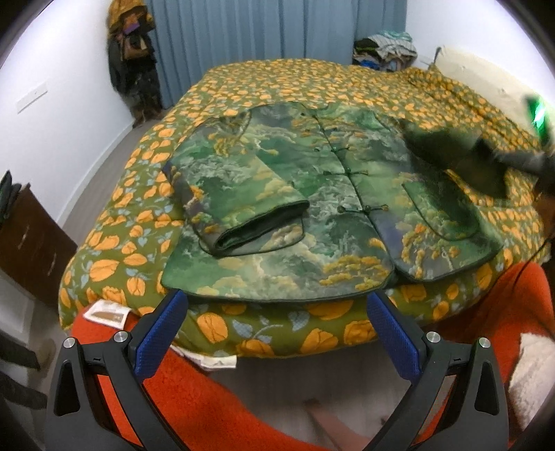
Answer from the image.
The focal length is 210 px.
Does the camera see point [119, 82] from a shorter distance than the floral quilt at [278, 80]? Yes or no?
No

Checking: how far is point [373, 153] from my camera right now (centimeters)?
About 39.0 cm

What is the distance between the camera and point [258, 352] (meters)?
About 0.211 m

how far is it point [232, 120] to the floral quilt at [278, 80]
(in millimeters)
About 621 mm

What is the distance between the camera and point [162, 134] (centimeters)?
About 52.7 cm

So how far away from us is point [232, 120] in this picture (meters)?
About 0.492 m

